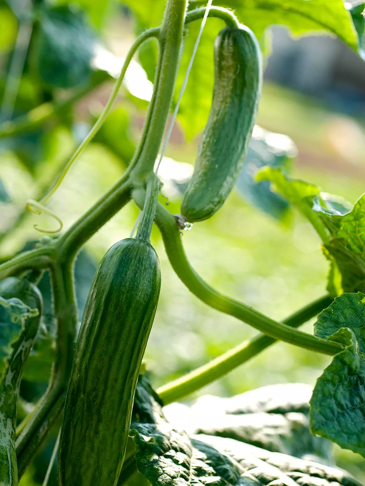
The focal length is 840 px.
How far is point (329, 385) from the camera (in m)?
0.440
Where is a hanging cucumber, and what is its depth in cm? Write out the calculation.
Position in the image: (226, 123)
Opposite edges: (203, 219), (248, 29)
Apparent span = √((248 - 203)² + (219 - 29)²) = 195 px
True span ≈ 11.9 cm
Distance = focal length × true span / apparent span = 840 × 11.9 / 195 = 51.3 cm
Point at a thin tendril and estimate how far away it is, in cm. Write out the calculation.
Position in the image: (89, 136)
Opposite edges: (34, 227), (150, 28)
Apparent span = √((150 - 34)² + (227 - 28)²) = 230 px
True span ≈ 14.5 cm
Distance = focal length × true span / apparent span = 840 × 14.5 / 230 = 53.0 cm
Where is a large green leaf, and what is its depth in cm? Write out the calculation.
Position in the image: (258, 419)
Opposite edges: (164, 408), (331, 444)
Apparent span = √((331 - 164)² + (444 - 408)²) = 171 px
True span ≈ 12.5 cm
Distance = focal length × true span / apparent span = 840 × 12.5 / 171 = 61.4 cm
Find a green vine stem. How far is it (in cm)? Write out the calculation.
Position in the image: (223, 299)
Opposite edges: (134, 194), (332, 354)
Apparent span = √((332 - 134)² + (354 - 194)²) = 255 px
True span ≈ 15.4 cm
Distance = focal length × true span / apparent span = 840 × 15.4 / 255 = 50.7 cm
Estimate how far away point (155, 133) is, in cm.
49.8
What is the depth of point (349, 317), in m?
0.473
